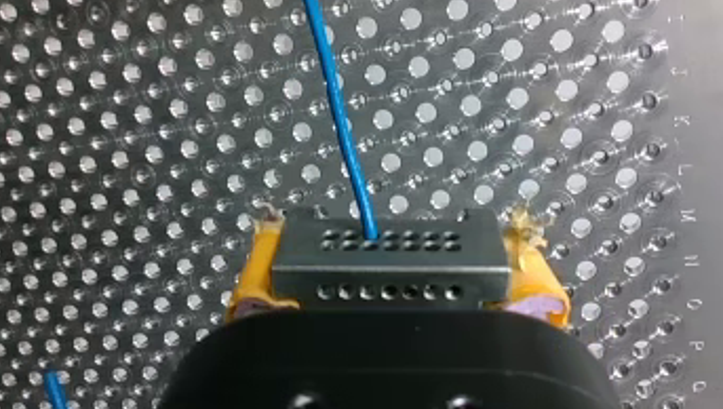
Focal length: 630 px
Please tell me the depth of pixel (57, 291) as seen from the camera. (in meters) 0.368
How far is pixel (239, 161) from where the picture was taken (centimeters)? 31.7
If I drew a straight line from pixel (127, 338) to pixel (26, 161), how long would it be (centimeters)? 11.0
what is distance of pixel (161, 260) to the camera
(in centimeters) 34.4
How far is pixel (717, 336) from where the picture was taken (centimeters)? 30.2
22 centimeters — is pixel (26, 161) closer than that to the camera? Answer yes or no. no
